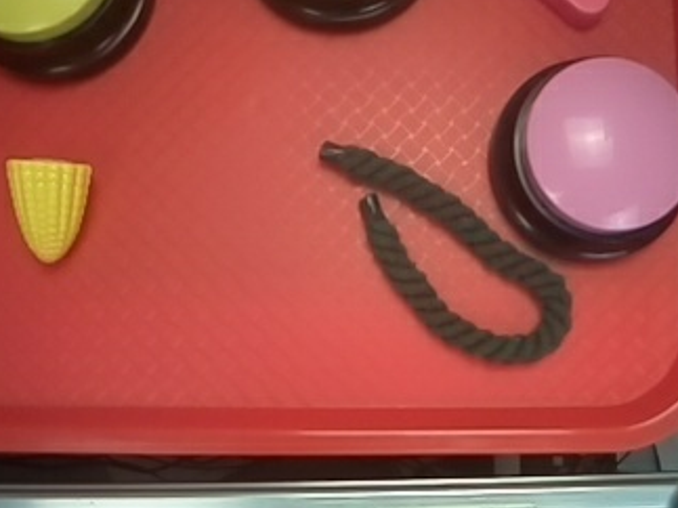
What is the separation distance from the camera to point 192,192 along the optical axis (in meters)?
0.319

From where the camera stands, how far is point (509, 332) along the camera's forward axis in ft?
0.986

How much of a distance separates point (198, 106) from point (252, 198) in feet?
0.162

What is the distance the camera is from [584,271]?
0.997ft

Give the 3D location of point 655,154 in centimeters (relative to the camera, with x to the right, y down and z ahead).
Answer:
(13.1, -4.3, 28.2)

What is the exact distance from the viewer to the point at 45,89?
1.087 feet

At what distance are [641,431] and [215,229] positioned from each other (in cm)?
20.7

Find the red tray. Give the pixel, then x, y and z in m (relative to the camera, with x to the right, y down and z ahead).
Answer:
(297, 399), at (-0.019, 0.063, 0.301)

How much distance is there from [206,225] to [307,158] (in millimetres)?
54

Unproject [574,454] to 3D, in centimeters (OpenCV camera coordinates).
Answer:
(10.5, 8.9, 29.5)

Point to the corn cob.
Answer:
[49, 208]

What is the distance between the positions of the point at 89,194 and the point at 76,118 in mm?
36

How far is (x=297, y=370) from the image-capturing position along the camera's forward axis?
0.994ft

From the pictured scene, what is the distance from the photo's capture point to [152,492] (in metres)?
0.296

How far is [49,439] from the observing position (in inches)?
11.58

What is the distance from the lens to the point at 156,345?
1.012 ft
